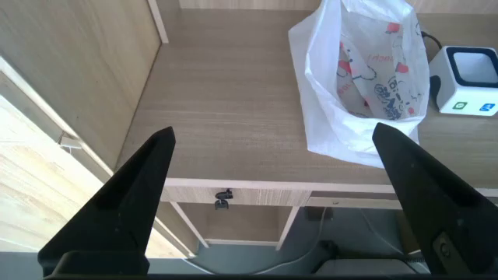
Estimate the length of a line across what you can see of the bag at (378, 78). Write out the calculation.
Physical size ≈ 19.4 cm
Opposite edges: (299, 92), (428, 70)
Size in the image = √((428 - 299)² + (92 - 70)²) = 131 px
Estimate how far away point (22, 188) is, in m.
0.405
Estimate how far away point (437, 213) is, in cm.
8.2
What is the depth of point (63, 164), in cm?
33.3
